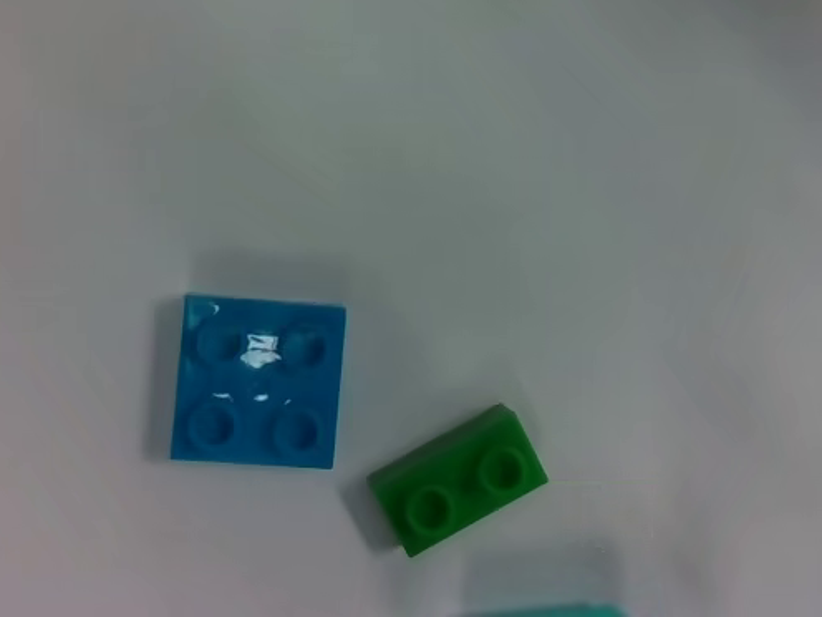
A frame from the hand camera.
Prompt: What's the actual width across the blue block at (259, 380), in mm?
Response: 31 millimetres

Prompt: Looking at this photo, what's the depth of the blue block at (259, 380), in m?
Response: 0.192 metres

